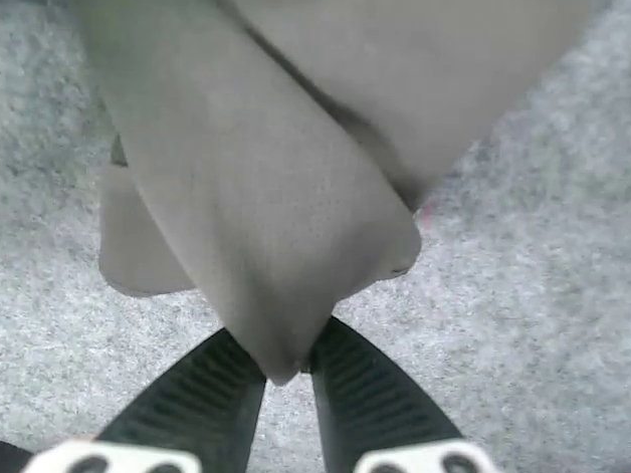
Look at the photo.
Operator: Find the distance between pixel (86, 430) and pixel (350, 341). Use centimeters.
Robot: Somewhere around 19.6 centimeters.
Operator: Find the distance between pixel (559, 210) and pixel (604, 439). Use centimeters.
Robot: Somewhere around 14.0 centimeters.
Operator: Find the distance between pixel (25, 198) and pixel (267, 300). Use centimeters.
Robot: Somewhere around 11.4 centimeters.
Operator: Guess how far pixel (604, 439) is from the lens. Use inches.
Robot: About 8.8 inches.
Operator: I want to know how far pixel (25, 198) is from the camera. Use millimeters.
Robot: The camera is 176 millimeters from pixel (25, 198).
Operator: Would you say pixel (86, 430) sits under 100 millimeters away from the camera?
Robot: no
